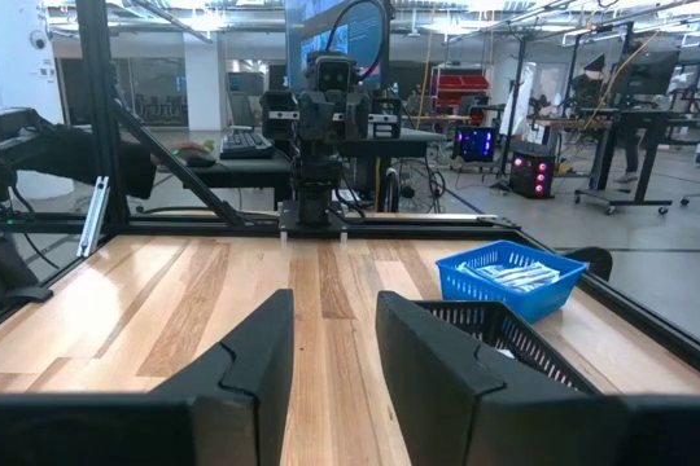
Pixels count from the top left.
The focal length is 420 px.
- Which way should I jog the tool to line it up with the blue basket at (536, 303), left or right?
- right
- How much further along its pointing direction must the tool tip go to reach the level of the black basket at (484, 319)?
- 26.5 cm
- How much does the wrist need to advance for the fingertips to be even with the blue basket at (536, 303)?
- 29.8 cm
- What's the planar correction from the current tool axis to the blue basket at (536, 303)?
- right: 24.4 cm, down: 17.0 cm
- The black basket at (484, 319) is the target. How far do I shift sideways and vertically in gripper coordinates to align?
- right: 17.5 cm, down: 16.9 cm
